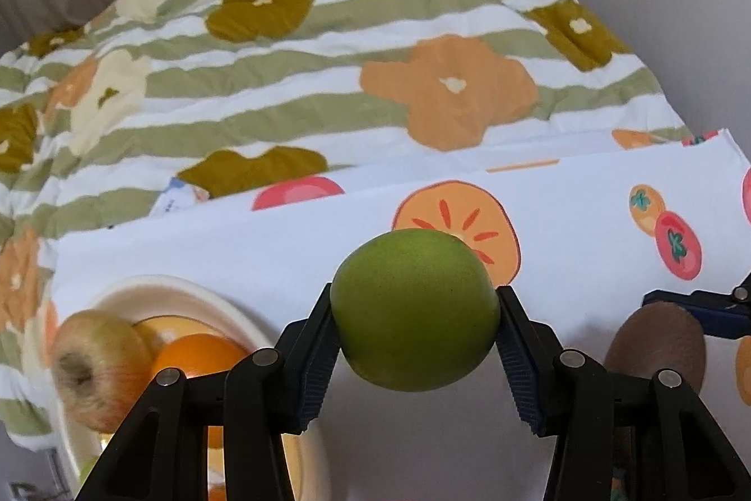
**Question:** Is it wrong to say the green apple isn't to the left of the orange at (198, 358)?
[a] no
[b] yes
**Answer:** [a]

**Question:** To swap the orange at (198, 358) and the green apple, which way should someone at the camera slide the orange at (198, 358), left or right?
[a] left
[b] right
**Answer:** [b]

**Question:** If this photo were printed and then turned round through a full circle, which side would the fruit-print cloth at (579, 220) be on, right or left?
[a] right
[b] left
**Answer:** [a]

